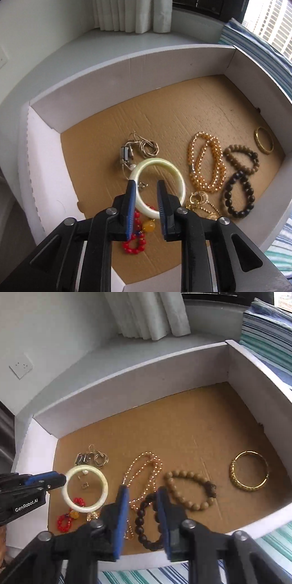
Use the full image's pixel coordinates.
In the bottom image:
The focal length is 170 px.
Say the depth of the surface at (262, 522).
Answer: That's 10.9 centimetres.
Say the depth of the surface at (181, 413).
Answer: That's 33.1 centimetres.
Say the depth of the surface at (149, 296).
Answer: That's 43.5 centimetres.
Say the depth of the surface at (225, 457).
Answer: That's 25.3 centimetres.
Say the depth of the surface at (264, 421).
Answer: That's 24.3 centimetres.
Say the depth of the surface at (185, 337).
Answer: That's 53.5 centimetres.
